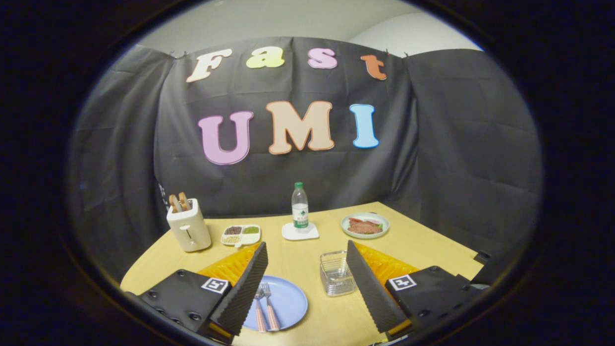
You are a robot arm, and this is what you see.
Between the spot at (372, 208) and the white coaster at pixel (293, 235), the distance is 464 millimetres.
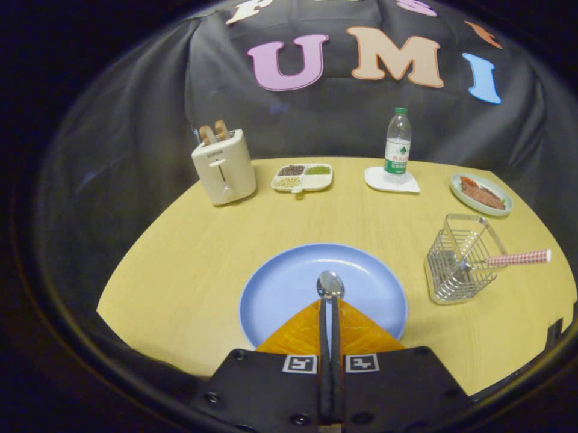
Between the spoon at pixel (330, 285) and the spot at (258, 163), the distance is 659 millimetres.
